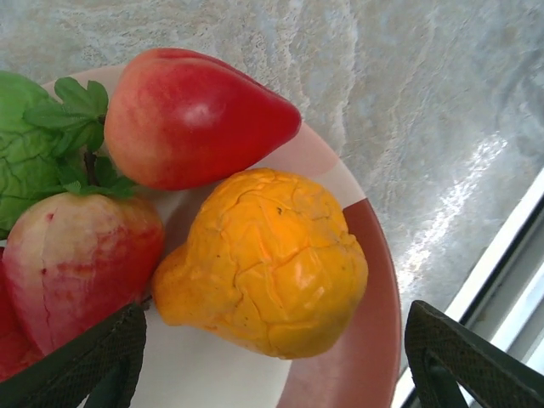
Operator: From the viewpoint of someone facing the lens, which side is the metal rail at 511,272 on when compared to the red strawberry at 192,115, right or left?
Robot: Left.
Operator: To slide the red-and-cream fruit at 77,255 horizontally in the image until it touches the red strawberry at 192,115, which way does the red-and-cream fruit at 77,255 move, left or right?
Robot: Right.
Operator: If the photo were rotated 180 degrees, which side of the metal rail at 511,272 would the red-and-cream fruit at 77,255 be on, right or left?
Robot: Right.
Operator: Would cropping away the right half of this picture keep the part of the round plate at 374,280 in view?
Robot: No.
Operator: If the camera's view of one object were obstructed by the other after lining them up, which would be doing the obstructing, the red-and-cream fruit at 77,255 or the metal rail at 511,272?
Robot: The red-and-cream fruit.
